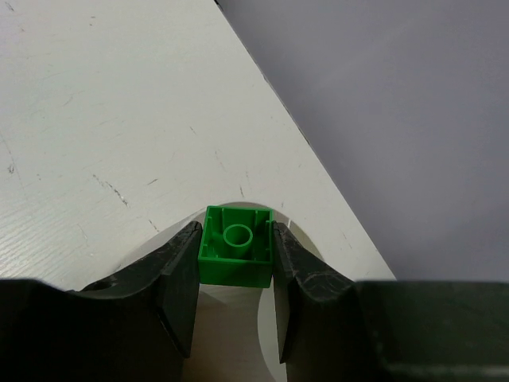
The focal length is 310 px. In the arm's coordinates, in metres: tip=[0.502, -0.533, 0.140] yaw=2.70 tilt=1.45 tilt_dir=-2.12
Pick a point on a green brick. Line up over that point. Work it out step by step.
Green brick: at (235, 256)
Where the gripper would land: (237, 229)
Error right in the picture ~ -0.003 m
Error up in the picture ~ -0.015 m
Picture right, in the arm's axes = (cos(yaw), sin(yaw)) = (cos(2.70), sin(2.70)) = (-0.904, 0.427)
Picture up, in the arm's axes = (-sin(yaw), cos(yaw)) = (-0.427, -0.904)
Move = error right * picture right + error up * picture up = -0.003 * (-0.904, 0.427) + (-0.015) * (-0.427, -0.904) = (0.009, 0.012) m
Target = tip + move = (0.502, -0.533) + (0.009, 0.012) = (0.511, -0.521) m
Length of the move = sqrt(0.009**2 + 0.012**2) = 0.015 m
Lined up before moving (within 0.02 m)? 0.015 < 0.02, so yes
